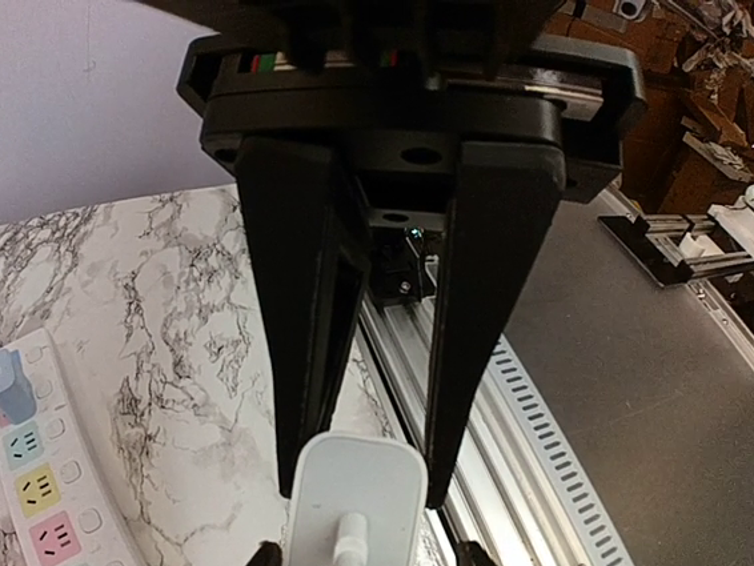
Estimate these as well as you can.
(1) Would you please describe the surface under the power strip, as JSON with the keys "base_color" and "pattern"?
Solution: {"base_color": "white", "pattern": "grey marble veining"}
(2) where's the white power strip at pixel column 49, row 533 from the tool tip, lateral vertical and depth
Solution: To get to the white power strip at pixel column 49, row 533: 21.7 centimeters to the left, 13.3 centimeters down and 8.8 centimeters forward.
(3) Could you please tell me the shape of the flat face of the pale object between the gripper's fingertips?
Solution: A rectangle with rounded corners
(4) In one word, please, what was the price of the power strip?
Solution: Unknown
(5) What planar move lines the claw up with the white plug at pixel column 384, row 486, no forward motion?
Solution: 0.2 centimeters to the right and 2.2 centimeters up to line up with the white plug at pixel column 384, row 486.
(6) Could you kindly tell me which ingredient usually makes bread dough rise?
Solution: Yeast
